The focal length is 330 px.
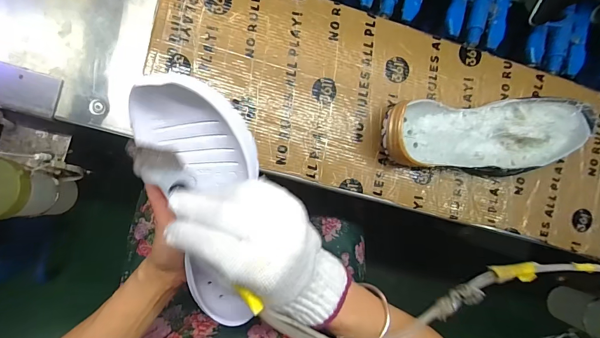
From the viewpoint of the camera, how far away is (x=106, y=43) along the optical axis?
0.372m

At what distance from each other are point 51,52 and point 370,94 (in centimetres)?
38.9

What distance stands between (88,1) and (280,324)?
0.413 m

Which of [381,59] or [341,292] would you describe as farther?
[381,59]

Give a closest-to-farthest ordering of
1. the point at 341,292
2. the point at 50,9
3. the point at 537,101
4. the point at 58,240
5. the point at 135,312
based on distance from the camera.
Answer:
the point at 341,292 < the point at 135,312 < the point at 50,9 < the point at 537,101 < the point at 58,240

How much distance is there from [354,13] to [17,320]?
1.158 m

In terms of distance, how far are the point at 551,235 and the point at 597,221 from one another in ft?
0.257

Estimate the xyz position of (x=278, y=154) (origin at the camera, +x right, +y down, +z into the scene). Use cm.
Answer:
(-2.9, -1.9, 41.5)

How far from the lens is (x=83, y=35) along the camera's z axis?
0.369 meters

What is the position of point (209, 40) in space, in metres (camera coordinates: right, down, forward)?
(-0.112, -0.158, 0.396)

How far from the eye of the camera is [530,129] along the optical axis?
1.381 feet

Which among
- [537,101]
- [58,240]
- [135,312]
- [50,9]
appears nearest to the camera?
[135,312]

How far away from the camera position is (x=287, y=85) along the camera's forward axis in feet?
1.365

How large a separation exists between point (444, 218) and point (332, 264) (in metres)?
0.248

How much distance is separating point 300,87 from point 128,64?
8.25 inches

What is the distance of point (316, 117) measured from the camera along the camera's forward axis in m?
0.423

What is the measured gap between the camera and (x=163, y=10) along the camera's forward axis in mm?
385

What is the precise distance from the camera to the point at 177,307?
0.426 metres

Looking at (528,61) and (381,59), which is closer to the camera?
(381,59)

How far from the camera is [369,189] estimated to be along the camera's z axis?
0.442 metres

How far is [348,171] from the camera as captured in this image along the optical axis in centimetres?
43.4

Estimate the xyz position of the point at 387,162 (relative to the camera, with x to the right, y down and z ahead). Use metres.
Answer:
(0.113, -0.009, 0.440)

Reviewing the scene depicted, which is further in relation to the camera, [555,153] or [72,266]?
[72,266]
